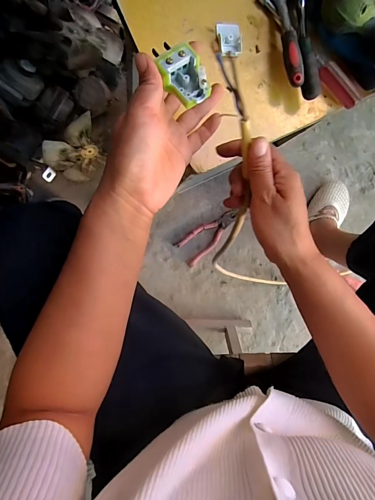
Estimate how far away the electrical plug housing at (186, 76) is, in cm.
27.1
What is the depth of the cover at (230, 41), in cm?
38.6
